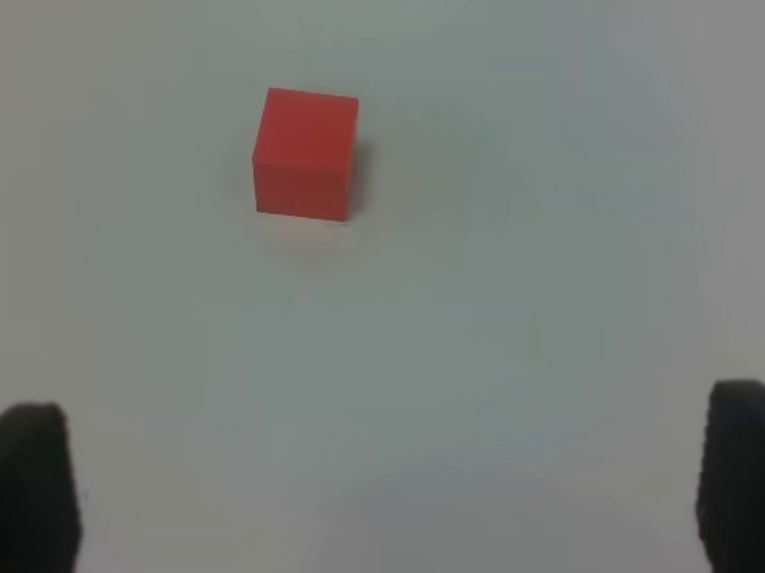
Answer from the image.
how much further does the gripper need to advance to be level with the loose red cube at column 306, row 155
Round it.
26cm
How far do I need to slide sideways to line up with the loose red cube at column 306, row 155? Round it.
1cm to the left
